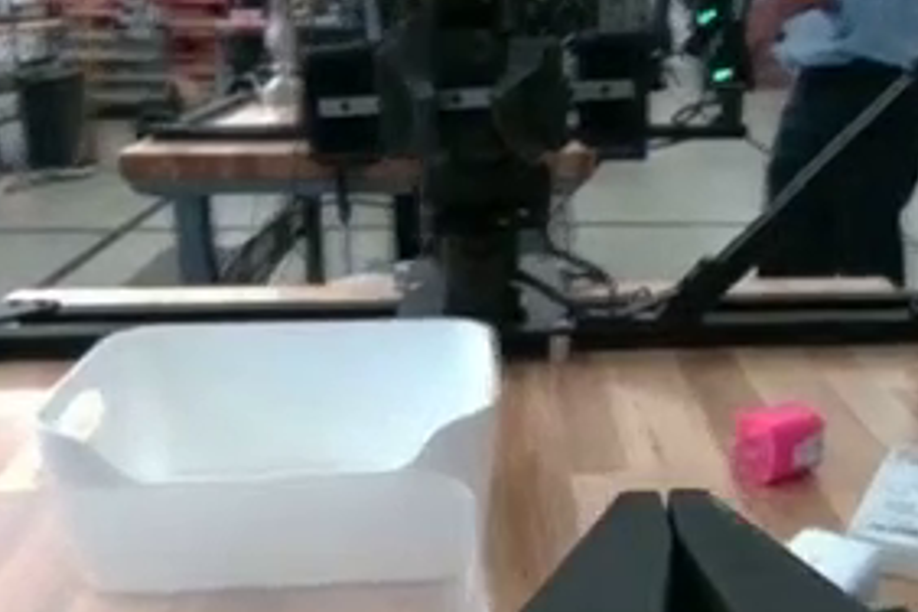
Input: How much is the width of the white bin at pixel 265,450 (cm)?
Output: Around 18.7 cm, I'd say.
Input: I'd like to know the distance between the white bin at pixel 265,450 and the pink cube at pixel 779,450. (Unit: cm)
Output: ~28.0 cm
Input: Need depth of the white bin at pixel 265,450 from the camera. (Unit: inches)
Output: The white bin at pixel 265,450 sits about 22.7 in away.
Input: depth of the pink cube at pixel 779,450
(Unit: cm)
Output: It's roughly 56.9 cm from the lens.
